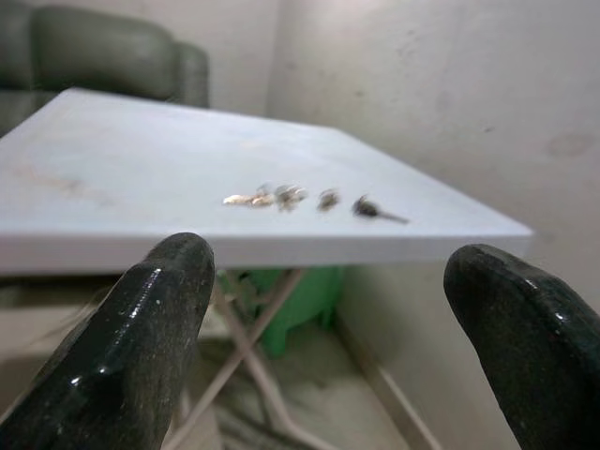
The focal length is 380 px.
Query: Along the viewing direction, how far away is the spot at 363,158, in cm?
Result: 87.9cm.
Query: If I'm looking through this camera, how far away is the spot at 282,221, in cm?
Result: 47.7cm.
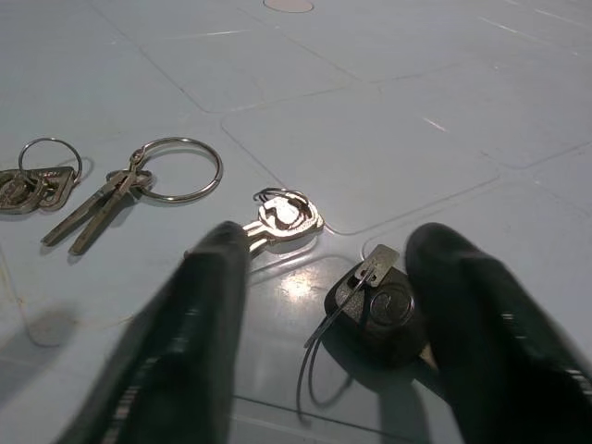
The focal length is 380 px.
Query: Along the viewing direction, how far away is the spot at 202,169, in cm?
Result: 16.9cm.
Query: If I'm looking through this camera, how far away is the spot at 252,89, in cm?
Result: 22.5cm.
